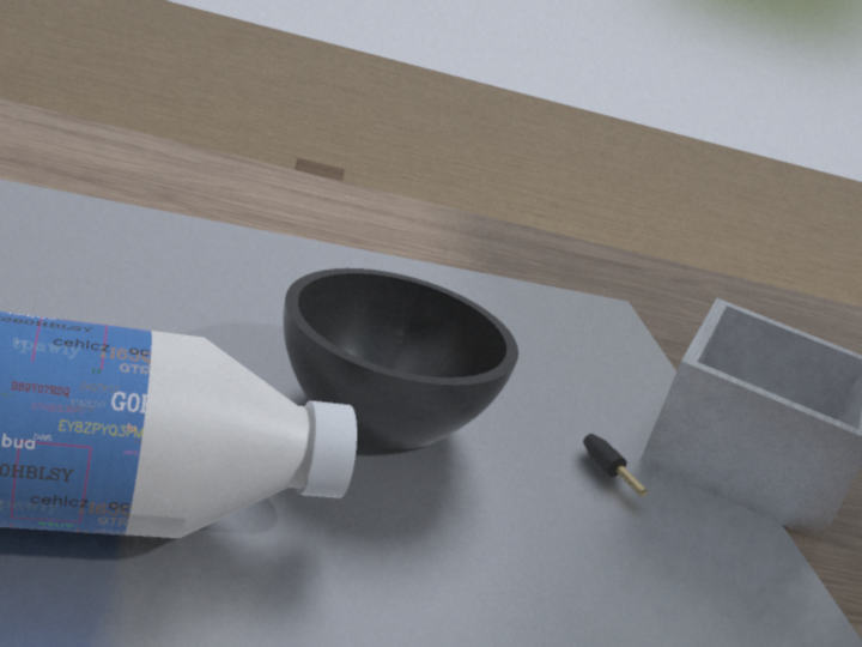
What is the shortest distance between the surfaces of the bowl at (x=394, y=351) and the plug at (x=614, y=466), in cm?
5

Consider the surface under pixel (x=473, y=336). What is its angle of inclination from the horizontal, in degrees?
77

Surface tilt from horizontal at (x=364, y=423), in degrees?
59

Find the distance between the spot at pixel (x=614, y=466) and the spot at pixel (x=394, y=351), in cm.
11

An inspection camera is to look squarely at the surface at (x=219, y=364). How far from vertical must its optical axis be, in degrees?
30

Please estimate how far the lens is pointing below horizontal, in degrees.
24

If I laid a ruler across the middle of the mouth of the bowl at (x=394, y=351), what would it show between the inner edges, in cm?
9

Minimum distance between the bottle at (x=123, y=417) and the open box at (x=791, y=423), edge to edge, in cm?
16

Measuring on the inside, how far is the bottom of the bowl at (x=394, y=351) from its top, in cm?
4

